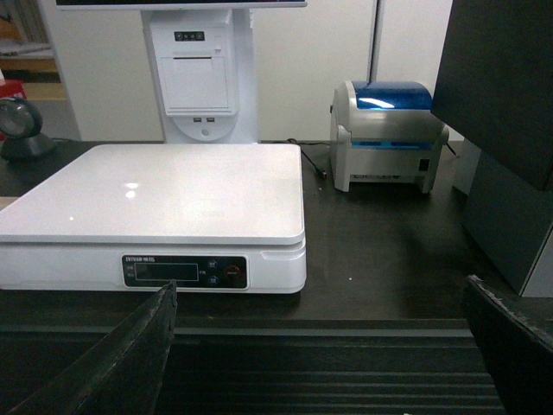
[INFO] estimated 3D distance, the scanner at pixel (17, 125) to the blue-topped label printer at pixel (389, 133): 78.0 cm
[INFO] estimated 3D distance, the surface at (332, 123) to the surface at (534, 86): 43.2 cm
[INFO] estimated 3D distance, the surface at (504, 149) to the surface at (354, 175): 29.9 cm
[INFO] estimated 3D distance, the surface at (351, 213) to the surface at (536, 395): 49.7 cm
[INFO] the surface at (351, 213) depth estimate: 56.6 cm
